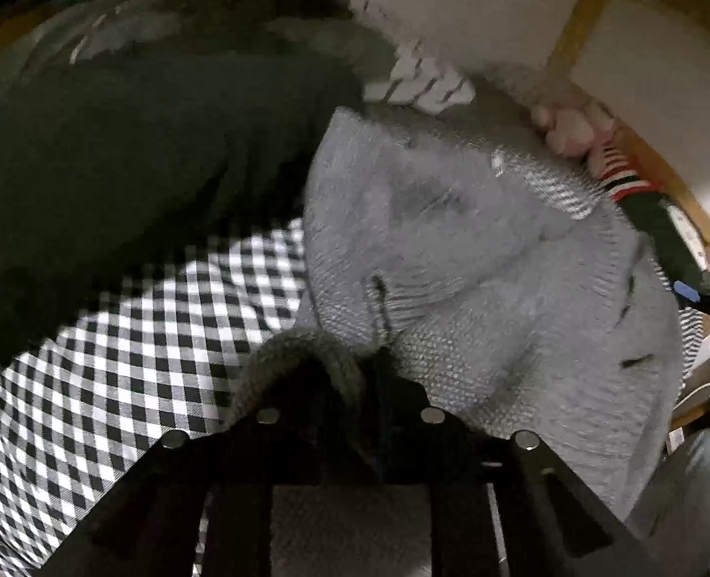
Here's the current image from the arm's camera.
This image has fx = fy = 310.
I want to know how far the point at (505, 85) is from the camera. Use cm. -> It's about 93.1 cm away.
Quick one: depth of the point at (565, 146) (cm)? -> About 62.0 cm.
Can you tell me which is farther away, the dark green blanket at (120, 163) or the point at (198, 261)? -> The point at (198, 261), it's more distant.
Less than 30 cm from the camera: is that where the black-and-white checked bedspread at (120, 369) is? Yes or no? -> Yes.
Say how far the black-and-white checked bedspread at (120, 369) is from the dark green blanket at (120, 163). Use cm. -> roughly 10.1 cm
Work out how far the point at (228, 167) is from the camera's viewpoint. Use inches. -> I'd say 6.1 in.
